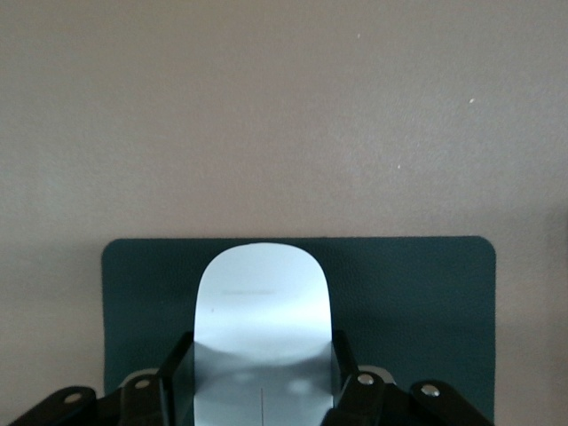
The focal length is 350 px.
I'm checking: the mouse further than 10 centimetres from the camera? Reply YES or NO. YES
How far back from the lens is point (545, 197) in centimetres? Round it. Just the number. 17
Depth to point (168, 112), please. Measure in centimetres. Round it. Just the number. 18
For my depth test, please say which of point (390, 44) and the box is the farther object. no box in this image
